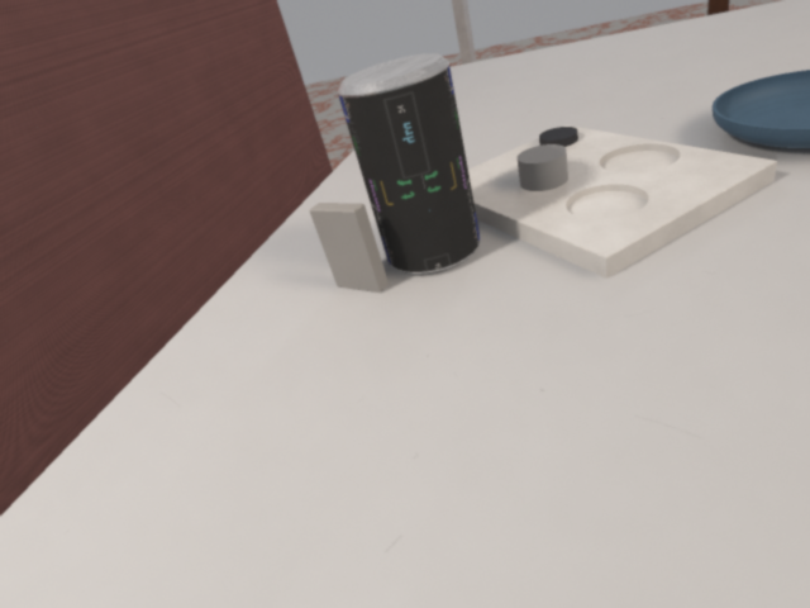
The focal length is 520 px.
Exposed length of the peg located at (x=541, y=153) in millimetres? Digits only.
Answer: 21
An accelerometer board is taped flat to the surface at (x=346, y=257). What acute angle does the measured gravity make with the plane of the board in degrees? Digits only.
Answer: 0
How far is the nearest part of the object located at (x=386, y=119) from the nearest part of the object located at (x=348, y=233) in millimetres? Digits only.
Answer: 11
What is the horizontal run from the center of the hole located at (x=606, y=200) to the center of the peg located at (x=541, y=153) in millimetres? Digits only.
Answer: 60
